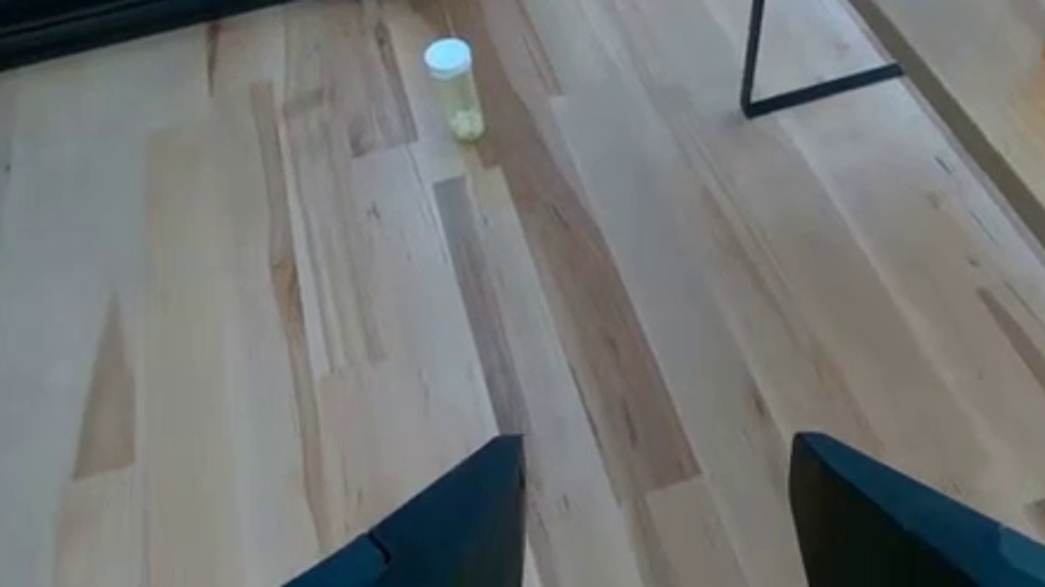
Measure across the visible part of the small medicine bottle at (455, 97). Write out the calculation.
Actual size ≈ 6.2 cm
Endpoints: (444, 38), (463, 140)
Size in the image = √((463 − 444)² + (140 − 38)²) = 104 px
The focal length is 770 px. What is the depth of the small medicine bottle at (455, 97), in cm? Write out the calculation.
Depth = focal length × actual size ÷ size in the image = 770 × 6.2 ÷ 104 = 45.9 cm
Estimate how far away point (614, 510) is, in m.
0.360
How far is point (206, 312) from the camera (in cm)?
42.9
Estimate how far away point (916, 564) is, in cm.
7.2
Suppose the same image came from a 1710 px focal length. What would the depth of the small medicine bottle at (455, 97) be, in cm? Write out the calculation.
Depth = focal length × actual size ÷ size in the image = 1710 × 6.2 ÷ 104 = 101.9 cm
